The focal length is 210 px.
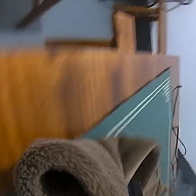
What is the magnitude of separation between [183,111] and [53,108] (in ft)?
7.20

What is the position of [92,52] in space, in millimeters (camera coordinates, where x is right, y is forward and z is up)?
(-9, 352, 77)

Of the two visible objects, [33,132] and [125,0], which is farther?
[125,0]

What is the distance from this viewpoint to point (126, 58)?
0.47 m

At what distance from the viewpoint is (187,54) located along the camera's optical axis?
79.76 inches

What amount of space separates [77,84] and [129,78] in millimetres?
193

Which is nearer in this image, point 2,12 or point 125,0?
point 2,12

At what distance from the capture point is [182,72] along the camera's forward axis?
82.86 inches

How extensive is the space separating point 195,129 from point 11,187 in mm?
2342

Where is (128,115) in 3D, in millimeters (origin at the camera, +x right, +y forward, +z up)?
(64, 451, -38)

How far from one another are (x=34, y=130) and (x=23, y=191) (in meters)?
0.16

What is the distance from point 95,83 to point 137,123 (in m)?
0.20

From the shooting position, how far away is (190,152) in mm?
2309

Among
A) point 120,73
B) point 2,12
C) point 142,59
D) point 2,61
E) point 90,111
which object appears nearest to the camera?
point 2,61

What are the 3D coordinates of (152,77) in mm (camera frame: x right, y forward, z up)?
(163, 638, 64)

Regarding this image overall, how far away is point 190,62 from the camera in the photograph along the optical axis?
6.691 ft

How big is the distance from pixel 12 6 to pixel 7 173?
3.825ft

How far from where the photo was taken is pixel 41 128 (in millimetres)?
240

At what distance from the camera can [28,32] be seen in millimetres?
1207

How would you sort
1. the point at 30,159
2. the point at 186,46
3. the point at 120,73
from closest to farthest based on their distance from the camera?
the point at 30,159
the point at 120,73
the point at 186,46

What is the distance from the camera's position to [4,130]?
19.5 cm

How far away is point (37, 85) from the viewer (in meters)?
0.24
